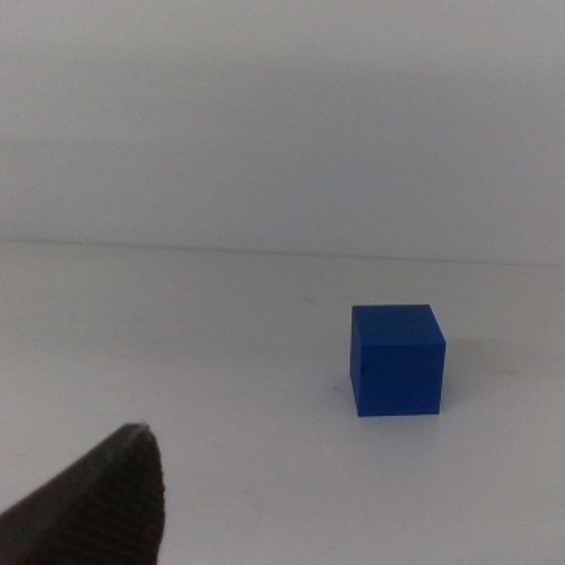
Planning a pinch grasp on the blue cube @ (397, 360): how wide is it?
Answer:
Best guess: 2.2 in.
